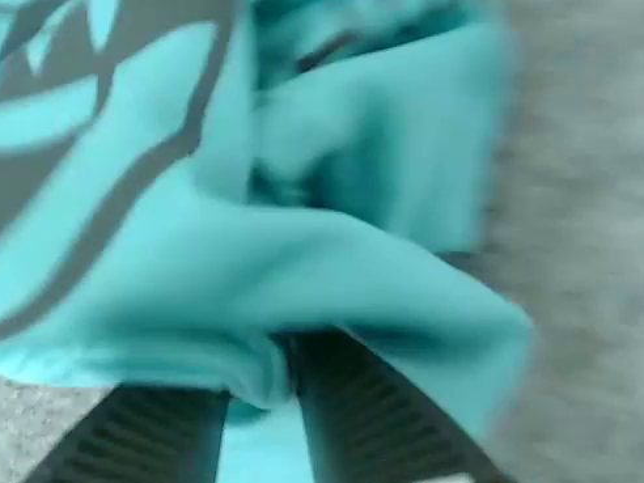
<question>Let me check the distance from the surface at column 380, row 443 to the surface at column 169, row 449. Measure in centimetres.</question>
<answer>3.2</answer>
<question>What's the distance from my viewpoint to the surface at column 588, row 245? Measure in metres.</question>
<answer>0.172</answer>
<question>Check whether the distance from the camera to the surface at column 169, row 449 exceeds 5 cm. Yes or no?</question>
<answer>Yes.</answer>
